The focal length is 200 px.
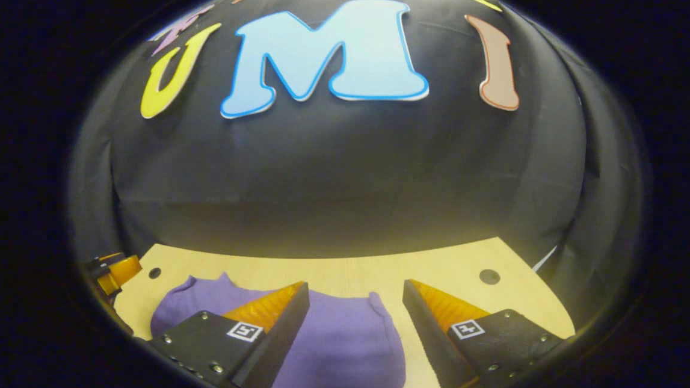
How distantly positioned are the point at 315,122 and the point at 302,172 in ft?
0.316

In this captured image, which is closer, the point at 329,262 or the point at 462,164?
the point at 462,164

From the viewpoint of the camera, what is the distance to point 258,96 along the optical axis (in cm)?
26.1

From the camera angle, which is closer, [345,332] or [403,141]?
[345,332]

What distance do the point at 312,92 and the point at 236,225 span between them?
1.090 ft

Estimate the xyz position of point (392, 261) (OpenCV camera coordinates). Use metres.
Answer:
(0.101, 0.166, 0.384)

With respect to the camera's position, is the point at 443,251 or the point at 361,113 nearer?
the point at 361,113

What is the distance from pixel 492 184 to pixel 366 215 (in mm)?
301

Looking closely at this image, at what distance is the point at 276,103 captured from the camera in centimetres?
27.1

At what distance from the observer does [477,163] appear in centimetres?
32.1

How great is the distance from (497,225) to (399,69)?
487 millimetres

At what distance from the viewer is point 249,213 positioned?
0.355 m

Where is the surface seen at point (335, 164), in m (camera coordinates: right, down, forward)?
(-0.015, -0.055, 0.316)

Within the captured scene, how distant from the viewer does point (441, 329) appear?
6.3cm

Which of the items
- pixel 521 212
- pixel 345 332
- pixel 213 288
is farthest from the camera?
pixel 521 212

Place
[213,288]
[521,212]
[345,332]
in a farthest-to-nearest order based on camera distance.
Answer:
[521,212] → [213,288] → [345,332]

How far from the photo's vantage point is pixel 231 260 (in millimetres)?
394

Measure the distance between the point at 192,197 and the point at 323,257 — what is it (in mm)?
342

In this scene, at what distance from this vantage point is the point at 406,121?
0.937ft

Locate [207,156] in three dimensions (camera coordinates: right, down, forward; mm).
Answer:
(-267, -86, 301)

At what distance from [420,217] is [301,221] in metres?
0.239

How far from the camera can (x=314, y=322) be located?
0.239 meters

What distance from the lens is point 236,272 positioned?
1.170ft
